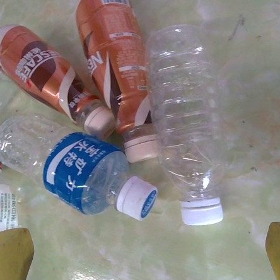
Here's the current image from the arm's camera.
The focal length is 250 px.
Input: whats the distance to the blue-labelled bottle at pixel (88, 173) from the gripper fingers
Report lengths in m. Answer in JSON.
Output: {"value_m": 0.105}
